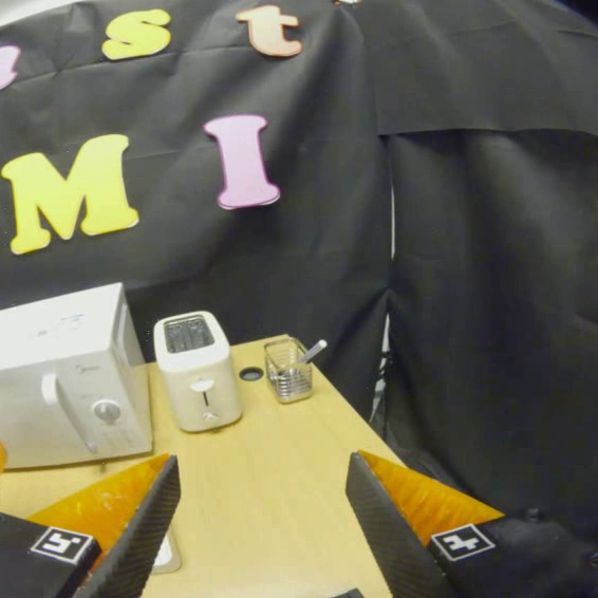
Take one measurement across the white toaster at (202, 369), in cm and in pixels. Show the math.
Physical span ≈ 11.4 cm
Opposite edges: (163, 378), (231, 364)
Span in the image = √((231 - 163)² + (378 - 364)²) = 69 px
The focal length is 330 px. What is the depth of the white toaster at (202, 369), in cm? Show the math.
Depth = focal length × physical span / span in the image = 330 × 11.4 / 69 = 54.5 cm
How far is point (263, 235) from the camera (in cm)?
87.2
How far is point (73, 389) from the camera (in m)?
0.432
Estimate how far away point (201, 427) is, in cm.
56.9
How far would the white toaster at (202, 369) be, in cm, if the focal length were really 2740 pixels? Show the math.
Depth = focal length × physical span / span in the image = 2740 × 11.4 / 69 = 452.7 cm
